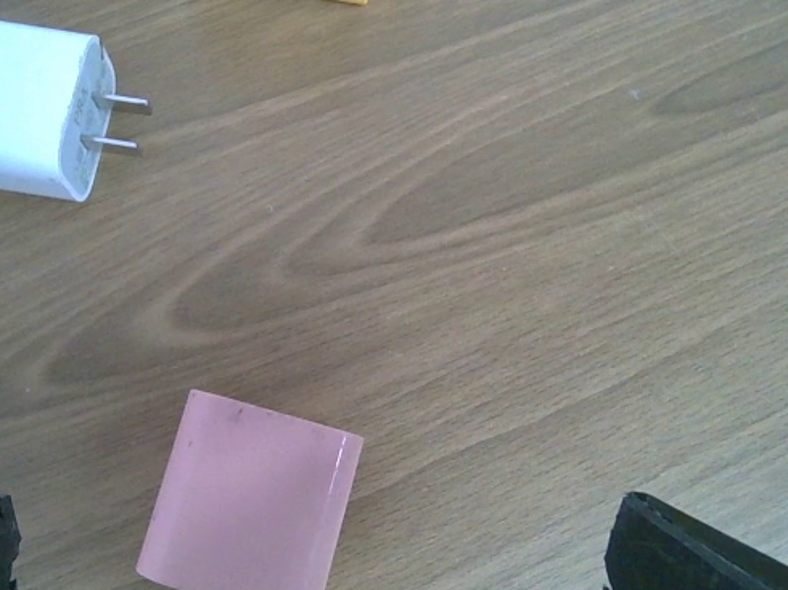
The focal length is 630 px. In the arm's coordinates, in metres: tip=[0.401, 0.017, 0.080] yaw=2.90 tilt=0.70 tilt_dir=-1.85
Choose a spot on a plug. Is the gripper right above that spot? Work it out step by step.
Plug: at (5, 105)
Spot straight below the gripper: (305, 519)
Error right in the image ≈ -0.073 m
Error up in the image ≈ 0.098 m
Image right, in the arm's axes = (cos(yaw), sin(yaw)) = (cos(2.90), sin(2.90)) = (-0.971, 0.239)
Image up, in the arm's axes = (-sin(yaw), cos(yaw)) = (-0.239, -0.971)
Move = error right · image right + error up · image up = -0.073 · (-0.971, 0.239) + 0.098 · (-0.239, -0.971) = (0.047, -0.113) m
Target = tip + move = (0.401, 0.017) + (0.047, -0.113) = (0.448, -0.096) m
Distance to move = √(0.047² + (-0.113)²) = 0.122 m
Lined up (within 0.02 m)? 0.122 ≥ 0.02, so no
